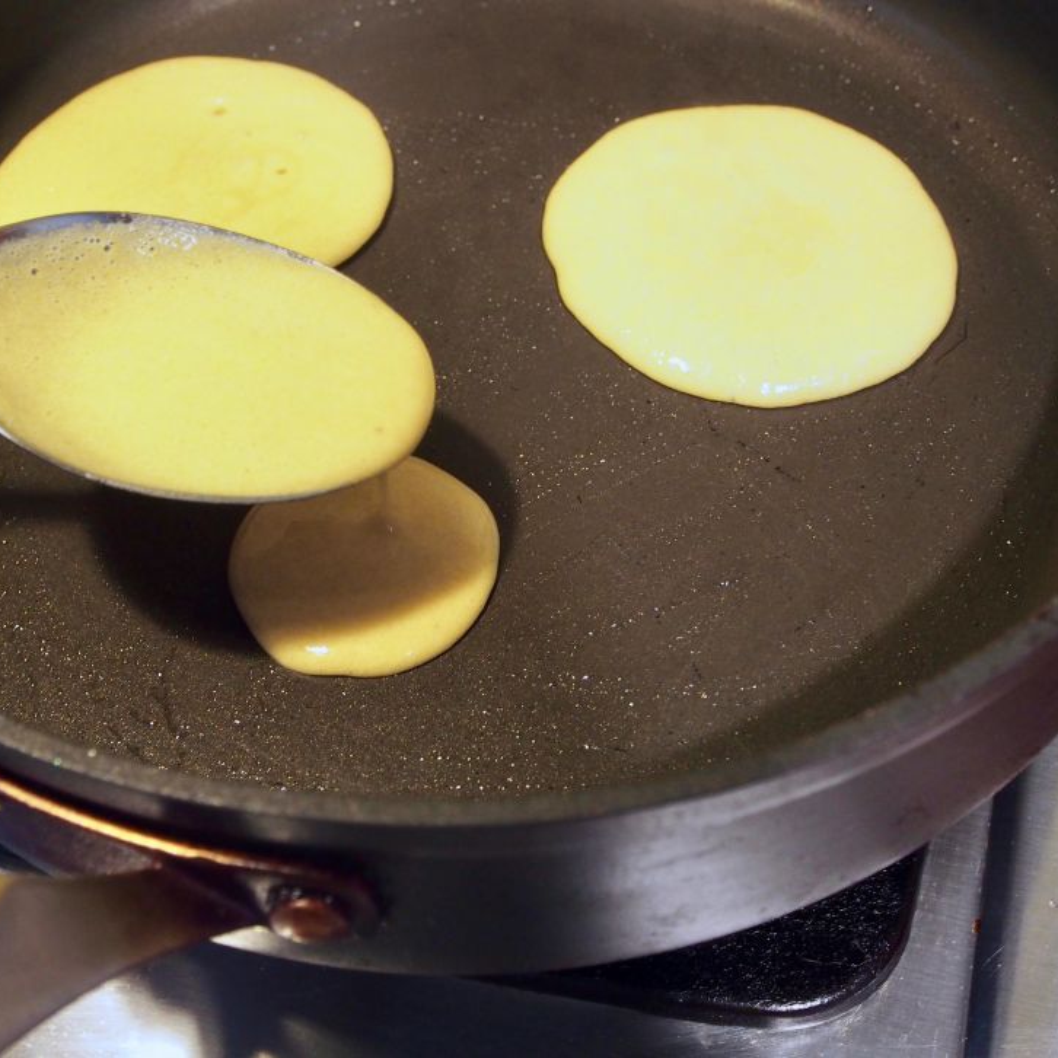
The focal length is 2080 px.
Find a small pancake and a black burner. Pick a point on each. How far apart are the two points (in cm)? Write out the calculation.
Small pancake: at (206, 155), depth ~ 41.2 cm
Black burner: at (691, 975), depth ~ 32.0 cm
Gap across the image ~ 16.5 cm
Depth gap = 41.2 - 32.0 = 9.2 cm
Distance = sqrt(gap across the image**2 + depth gap**2) = sqrt(16.5**2 + 9.2**2) = 18.9 cm
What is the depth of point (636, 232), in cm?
39.7
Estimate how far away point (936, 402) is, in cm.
37.5
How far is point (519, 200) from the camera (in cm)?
40.7
